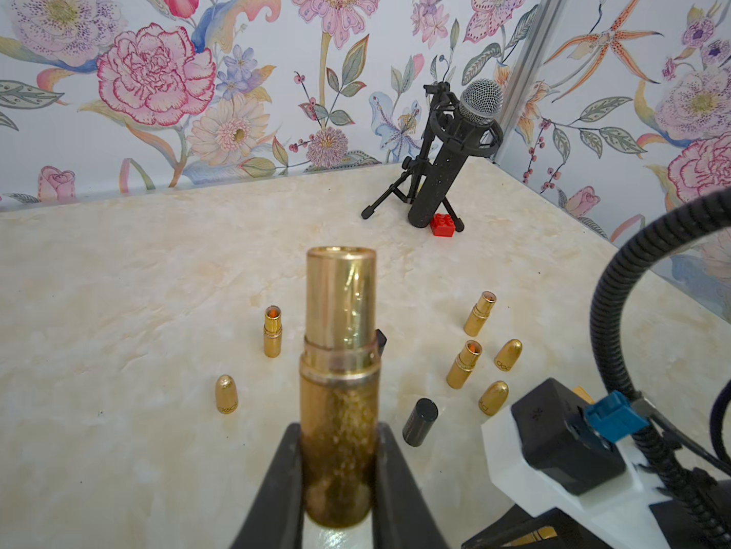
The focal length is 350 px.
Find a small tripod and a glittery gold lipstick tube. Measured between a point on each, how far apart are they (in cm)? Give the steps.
Small tripod: at (445, 101), depth ≈ 48.0 cm
Glittery gold lipstick tube: at (339, 360), depth ≈ 8.0 cm
Offset across the image ≈ 26.0 cm
Depth offset = 48.0 − 8.0 = 40.0 cm
Distance = √(offset across the image² + depth offset²) = √(26.0² + 40.0²) = 47.7 cm
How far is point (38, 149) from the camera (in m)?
0.48
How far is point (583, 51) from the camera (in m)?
0.70
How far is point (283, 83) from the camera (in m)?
0.59
